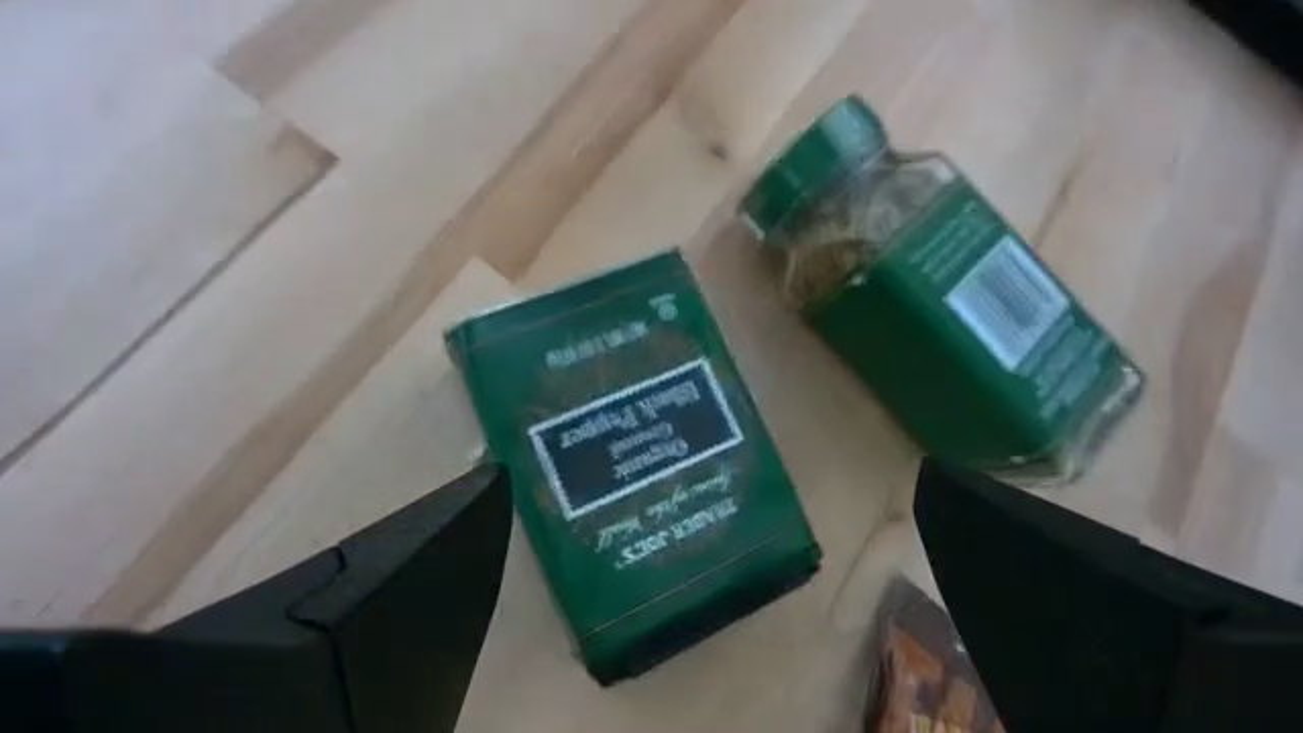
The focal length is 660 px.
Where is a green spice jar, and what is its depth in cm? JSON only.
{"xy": [945, 306], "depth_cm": 15.5}
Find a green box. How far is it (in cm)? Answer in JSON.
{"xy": [642, 479], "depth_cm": 14.1}
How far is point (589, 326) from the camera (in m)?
0.147
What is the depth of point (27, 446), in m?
0.143
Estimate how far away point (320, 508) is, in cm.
15.3
